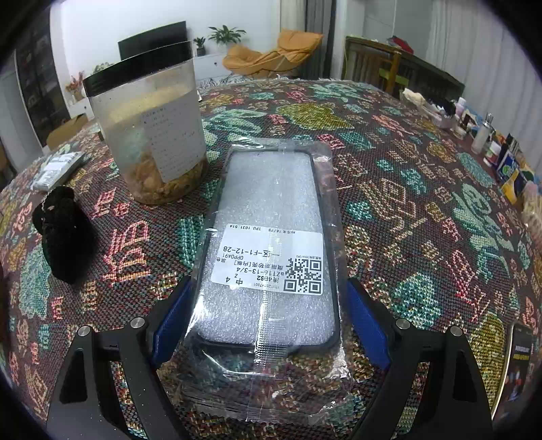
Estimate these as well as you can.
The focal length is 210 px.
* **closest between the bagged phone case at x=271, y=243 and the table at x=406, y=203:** the bagged phone case
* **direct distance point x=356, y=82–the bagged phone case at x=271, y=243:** 0.561 meters
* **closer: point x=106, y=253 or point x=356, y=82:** point x=106, y=253
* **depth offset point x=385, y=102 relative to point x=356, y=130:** 0.114 meters
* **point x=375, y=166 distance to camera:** 0.198 meters
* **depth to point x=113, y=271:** 0.121 meters
